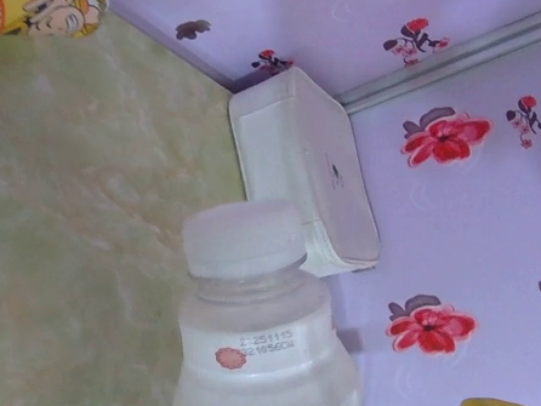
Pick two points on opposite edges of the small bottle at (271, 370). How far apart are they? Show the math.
True span ≈ 5.9 cm
Edges: (179, 379), (352, 363)
Span in the image = sqrt((352 - 179)^2 + (379 - 363)^2) = 174 px
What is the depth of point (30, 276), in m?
0.316
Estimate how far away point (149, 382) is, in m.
0.385
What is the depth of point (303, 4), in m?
0.531
